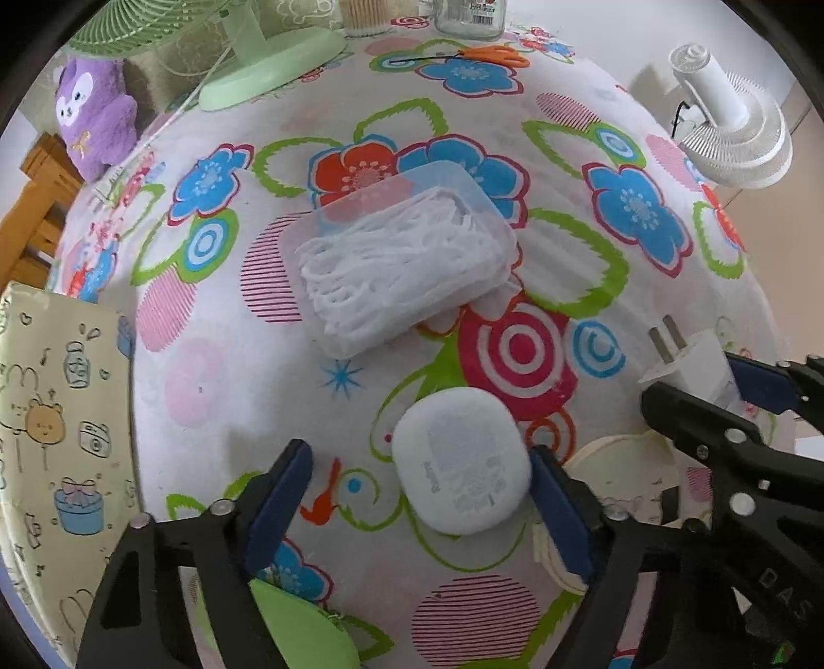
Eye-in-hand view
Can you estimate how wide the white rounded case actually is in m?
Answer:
~0.045 m.
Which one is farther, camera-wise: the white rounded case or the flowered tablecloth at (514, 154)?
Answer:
The flowered tablecloth.
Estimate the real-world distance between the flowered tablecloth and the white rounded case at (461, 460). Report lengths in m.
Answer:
~0.168 m.
